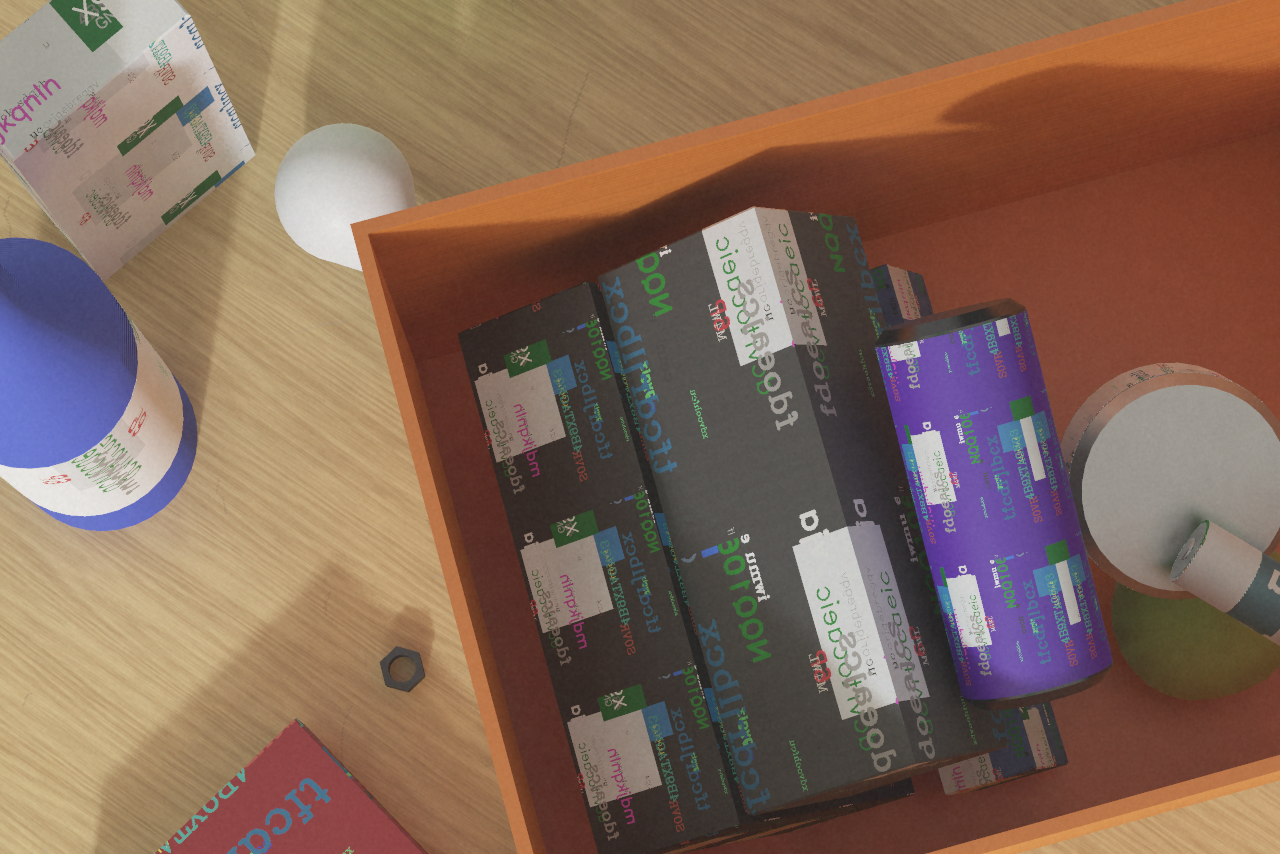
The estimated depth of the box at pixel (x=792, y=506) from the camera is 42.0 in.
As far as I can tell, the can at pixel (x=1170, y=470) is 44.8 in from the camera.
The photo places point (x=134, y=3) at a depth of 43.4 in.
